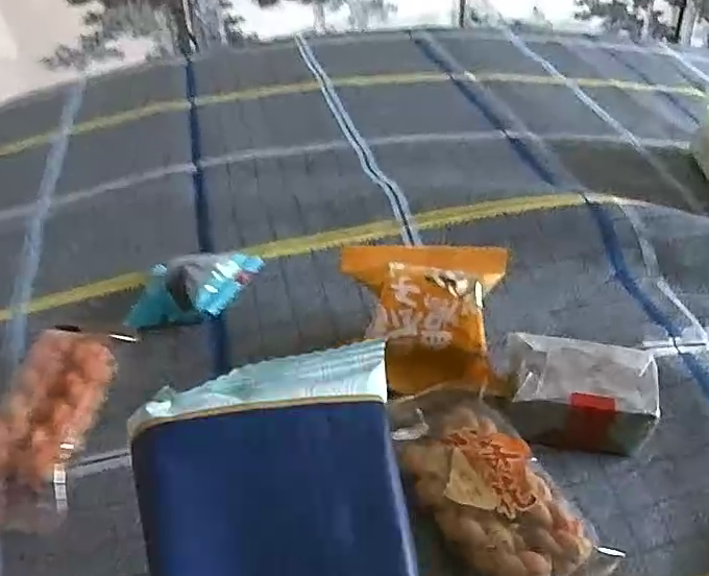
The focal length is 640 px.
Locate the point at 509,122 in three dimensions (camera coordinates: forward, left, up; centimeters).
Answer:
(45.2, -11.2, 12.6)

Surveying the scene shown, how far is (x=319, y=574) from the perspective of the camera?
10.1 centimetres

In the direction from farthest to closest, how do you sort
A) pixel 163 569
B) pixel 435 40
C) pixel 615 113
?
pixel 435 40
pixel 615 113
pixel 163 569

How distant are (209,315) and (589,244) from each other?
203 millimetres

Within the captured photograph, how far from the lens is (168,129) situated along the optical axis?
449 mm

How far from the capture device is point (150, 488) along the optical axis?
10.8cm

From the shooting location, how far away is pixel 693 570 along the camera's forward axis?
0.20 m

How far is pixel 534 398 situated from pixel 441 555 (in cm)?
6.6

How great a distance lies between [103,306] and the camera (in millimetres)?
303

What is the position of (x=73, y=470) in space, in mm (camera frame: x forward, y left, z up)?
(229, 112, -68)

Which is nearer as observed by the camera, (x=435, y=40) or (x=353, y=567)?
(x=353, y=567)

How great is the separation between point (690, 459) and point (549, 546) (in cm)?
9.0

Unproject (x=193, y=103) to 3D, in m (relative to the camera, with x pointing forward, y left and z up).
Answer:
(0.482, 0.121, 0.151)

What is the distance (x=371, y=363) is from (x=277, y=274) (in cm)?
19.2

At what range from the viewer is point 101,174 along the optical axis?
406 mm

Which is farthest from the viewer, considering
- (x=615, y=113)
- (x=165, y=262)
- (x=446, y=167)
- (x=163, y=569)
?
(x=615, y=113)

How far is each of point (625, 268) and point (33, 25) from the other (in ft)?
3.14

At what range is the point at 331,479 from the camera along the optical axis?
11.1 centimetres

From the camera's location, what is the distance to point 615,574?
7.77 inches

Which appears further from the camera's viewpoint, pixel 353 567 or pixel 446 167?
pixel 446 167

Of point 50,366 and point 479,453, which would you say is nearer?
point 479,453

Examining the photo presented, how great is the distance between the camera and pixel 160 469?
10.9 centimetres
